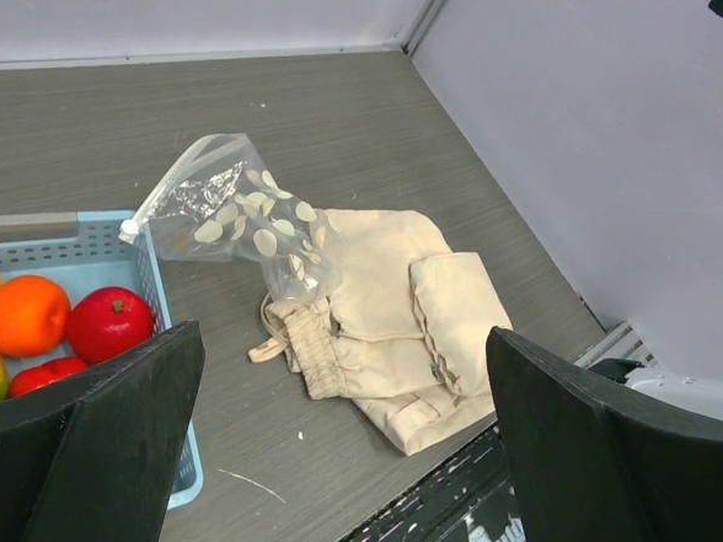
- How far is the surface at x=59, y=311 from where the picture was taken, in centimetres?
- around 45.2 centimetres
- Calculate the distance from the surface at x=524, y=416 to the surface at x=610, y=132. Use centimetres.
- around 84.6 centimetres
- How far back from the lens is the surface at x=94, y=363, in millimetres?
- around 453 millimetres
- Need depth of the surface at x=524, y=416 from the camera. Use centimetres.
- around 11.6 centimetres
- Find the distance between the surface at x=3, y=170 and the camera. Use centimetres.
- around 54.7 centimetres
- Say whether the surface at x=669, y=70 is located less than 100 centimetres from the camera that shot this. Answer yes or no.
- yes
